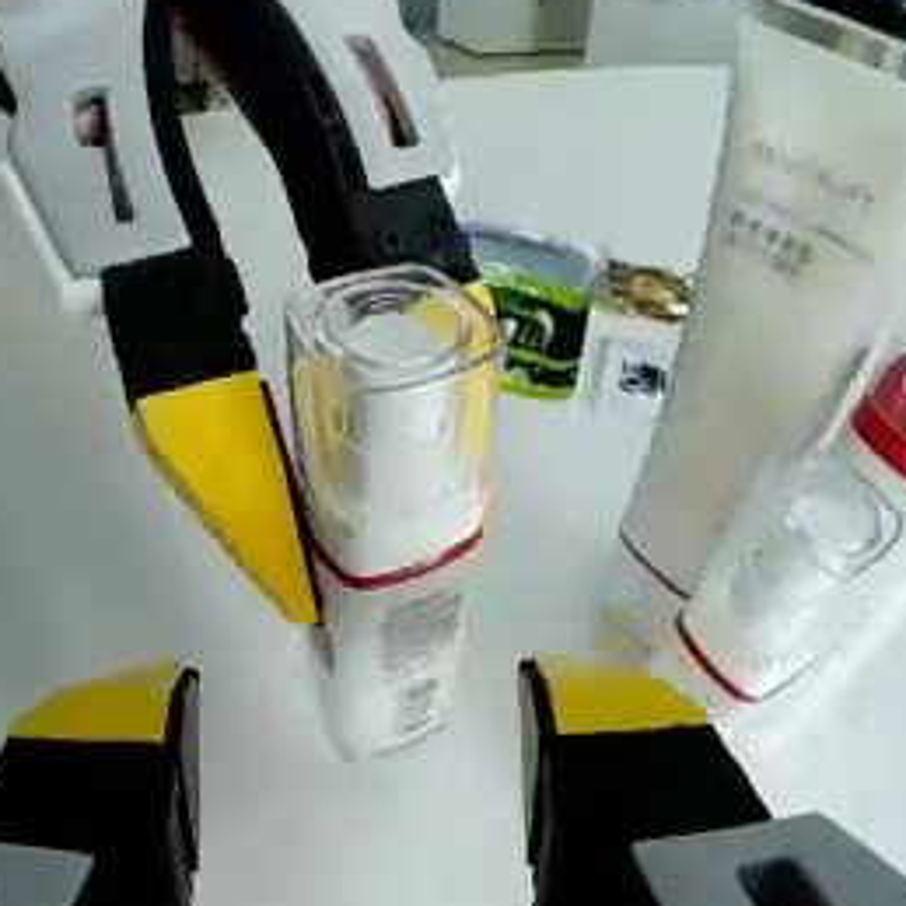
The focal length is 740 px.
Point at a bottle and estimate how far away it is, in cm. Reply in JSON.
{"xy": [390, 351], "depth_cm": 10.3}
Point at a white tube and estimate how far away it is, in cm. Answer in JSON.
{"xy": [841, 159], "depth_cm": 13.1}
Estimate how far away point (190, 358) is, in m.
0.117
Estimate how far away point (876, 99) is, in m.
0.120
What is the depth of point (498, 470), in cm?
28.9
